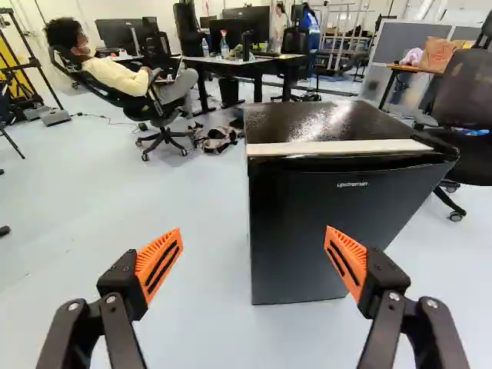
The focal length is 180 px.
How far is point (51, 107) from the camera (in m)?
3.60
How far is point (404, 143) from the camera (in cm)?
43.2
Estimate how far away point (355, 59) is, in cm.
474.9
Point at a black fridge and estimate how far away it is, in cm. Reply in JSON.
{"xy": [342, 165], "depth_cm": 39.4}
